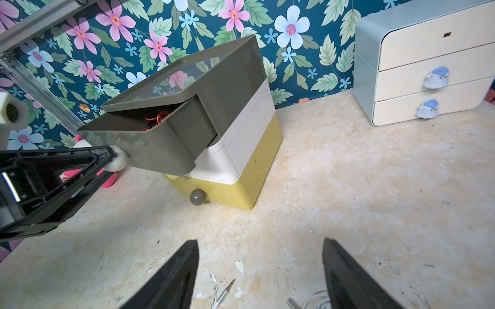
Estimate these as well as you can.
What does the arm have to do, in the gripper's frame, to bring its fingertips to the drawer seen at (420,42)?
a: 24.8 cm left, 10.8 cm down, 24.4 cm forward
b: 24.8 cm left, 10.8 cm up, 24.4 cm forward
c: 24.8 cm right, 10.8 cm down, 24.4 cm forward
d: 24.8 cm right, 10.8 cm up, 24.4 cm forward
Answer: d
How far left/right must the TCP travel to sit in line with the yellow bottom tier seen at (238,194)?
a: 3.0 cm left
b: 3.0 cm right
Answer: a
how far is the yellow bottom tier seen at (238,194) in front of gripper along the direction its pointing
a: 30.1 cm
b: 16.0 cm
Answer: b
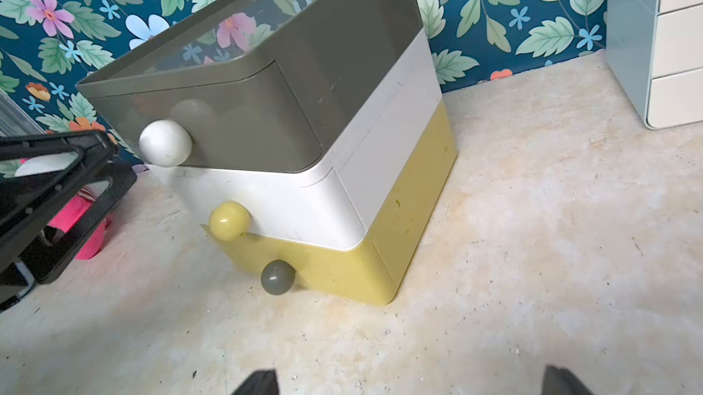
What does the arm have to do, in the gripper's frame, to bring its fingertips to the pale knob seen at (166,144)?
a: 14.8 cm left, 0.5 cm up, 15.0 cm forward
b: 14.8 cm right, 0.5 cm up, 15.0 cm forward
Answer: a
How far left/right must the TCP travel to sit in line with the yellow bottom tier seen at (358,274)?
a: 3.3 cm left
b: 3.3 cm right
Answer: a
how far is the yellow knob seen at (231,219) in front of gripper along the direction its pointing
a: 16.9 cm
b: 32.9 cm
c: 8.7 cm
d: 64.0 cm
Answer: a
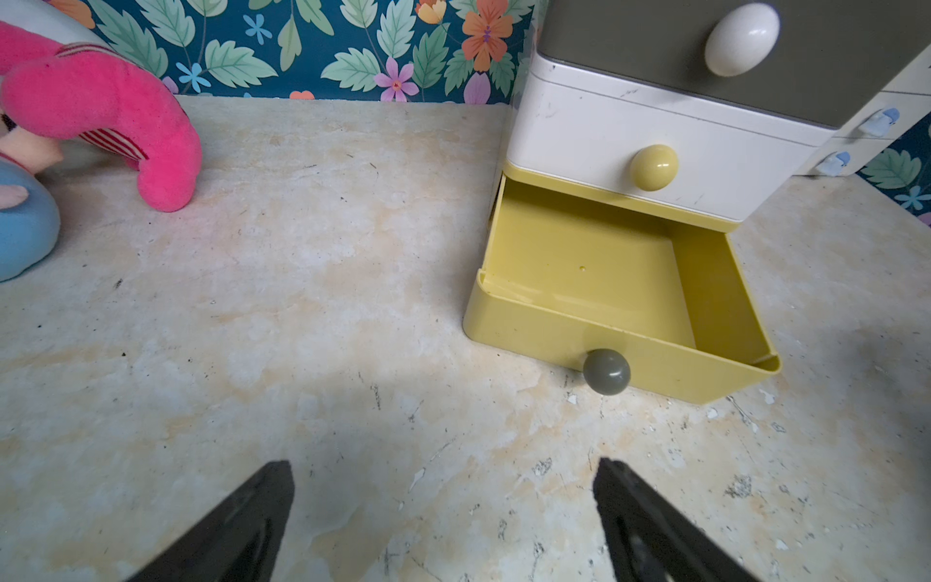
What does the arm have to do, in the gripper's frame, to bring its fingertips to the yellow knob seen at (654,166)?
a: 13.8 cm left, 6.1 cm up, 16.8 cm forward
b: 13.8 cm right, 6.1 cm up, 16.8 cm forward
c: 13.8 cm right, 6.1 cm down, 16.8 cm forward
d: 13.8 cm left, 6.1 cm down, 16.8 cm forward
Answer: b
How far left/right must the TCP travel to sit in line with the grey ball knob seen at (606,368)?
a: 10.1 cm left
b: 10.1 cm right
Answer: b
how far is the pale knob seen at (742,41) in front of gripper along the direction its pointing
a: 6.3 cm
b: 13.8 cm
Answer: b
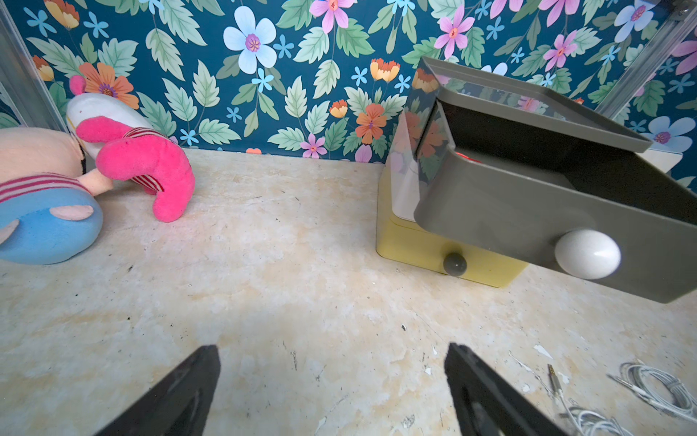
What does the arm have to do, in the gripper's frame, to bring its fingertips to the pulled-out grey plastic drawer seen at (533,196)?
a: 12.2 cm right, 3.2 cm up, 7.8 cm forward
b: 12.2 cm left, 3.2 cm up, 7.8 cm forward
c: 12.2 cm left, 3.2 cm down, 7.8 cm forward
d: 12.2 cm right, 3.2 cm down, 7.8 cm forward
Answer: a
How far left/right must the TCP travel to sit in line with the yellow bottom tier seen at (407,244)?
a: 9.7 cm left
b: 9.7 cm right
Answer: b
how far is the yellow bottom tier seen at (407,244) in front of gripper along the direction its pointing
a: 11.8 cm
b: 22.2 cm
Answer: b
